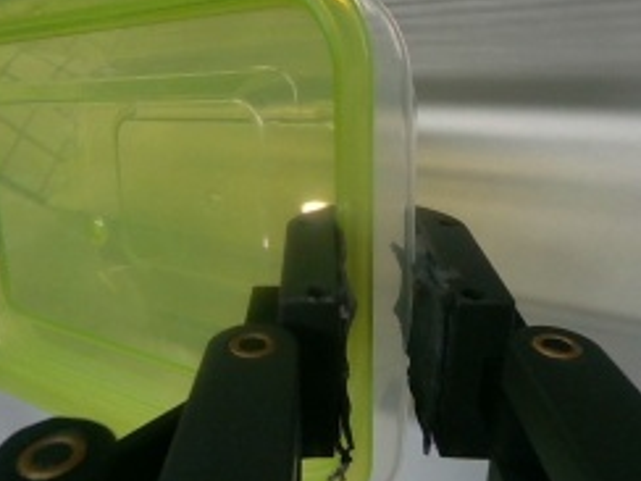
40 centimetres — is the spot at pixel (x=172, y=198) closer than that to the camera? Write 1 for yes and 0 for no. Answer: 1
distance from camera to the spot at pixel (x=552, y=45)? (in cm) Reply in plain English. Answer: Estimated at 23.3 centimetres.
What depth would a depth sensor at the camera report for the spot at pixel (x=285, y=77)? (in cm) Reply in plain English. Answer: Estimated at 12.5 centimetres.
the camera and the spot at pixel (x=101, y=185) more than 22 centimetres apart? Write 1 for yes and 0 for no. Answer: 0
